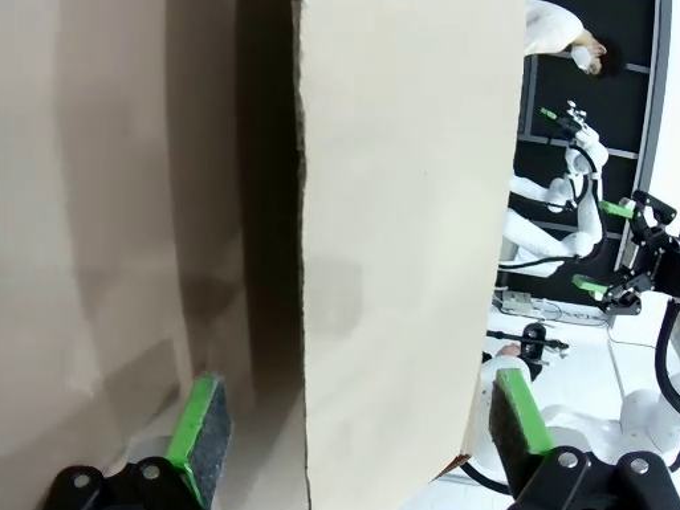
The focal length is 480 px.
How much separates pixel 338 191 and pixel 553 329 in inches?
207.35

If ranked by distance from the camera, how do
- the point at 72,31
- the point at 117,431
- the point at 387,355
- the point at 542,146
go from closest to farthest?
the point at 72,31 → the point at 117,431 → the point at 387,355 → the point at 542,146

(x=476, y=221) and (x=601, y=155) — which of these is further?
(x=601, y=155)

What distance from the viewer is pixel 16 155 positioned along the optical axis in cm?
8.0

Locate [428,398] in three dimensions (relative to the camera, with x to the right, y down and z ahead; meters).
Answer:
(0.041, 0.066, 0.213)

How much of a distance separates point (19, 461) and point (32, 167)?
0.214ft

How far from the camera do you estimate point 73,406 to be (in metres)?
0.10

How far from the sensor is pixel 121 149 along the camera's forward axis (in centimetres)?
11.1

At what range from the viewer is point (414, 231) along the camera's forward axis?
0.16 metres

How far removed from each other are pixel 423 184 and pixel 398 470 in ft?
0.46

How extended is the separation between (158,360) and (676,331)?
2.210ft

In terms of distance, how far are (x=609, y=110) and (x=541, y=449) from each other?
466.3 cm

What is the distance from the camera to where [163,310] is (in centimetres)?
13.8

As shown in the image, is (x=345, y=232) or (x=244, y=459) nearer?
(x=345, y=232)

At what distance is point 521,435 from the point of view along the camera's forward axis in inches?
4.23

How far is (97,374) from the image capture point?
0.11m

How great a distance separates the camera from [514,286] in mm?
5290

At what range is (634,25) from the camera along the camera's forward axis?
3.35 meters

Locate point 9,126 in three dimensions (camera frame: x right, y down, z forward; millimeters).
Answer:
(-65, -25, 77)

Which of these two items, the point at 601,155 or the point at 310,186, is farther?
the point at 601,155

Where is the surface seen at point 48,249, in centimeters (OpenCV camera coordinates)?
(-6.4, -0.1, 9.2)

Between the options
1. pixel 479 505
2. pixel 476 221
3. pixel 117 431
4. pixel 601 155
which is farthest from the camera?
pixel 479 505

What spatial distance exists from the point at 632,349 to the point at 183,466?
5199 mm
